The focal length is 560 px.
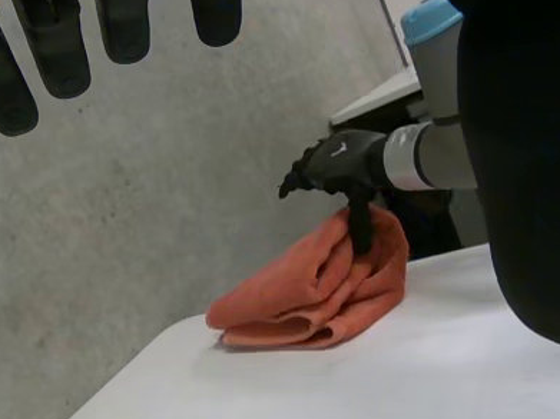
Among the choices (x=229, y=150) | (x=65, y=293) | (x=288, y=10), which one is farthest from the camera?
(x=288, y=10)

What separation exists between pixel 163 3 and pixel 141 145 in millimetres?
365

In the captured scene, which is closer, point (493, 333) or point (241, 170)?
point (493, 333)

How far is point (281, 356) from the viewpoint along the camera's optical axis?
615 millimetres

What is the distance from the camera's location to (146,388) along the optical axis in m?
0.70

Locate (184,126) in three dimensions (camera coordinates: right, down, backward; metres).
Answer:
(-0.194, -0.166, -1.138)

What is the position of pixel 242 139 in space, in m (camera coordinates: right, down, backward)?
(-0.088, -0.160, -1.314)

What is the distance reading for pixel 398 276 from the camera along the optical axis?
2.085 feet

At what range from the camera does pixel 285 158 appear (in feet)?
4.82

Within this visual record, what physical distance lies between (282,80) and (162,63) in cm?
50.7

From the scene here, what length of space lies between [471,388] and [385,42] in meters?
2.33

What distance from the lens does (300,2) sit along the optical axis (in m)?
1.85

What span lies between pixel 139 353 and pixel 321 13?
1.48m

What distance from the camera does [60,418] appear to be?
71.1cm

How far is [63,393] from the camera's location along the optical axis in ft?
2.38

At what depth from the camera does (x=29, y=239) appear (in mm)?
754

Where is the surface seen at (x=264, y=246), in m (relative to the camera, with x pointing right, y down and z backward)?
(-0.037, 0.085, -1.262)

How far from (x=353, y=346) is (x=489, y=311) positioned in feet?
0.44

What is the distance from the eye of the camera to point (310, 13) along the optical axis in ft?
6.21

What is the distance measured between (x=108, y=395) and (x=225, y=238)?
18.50 inches

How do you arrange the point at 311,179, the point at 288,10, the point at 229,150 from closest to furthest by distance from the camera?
1. the point at 311,179
2. the point at 229,150
3. the point at 288,10

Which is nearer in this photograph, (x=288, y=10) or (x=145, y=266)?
(x=145, y=266)

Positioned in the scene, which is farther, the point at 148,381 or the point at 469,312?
the point at 148,381
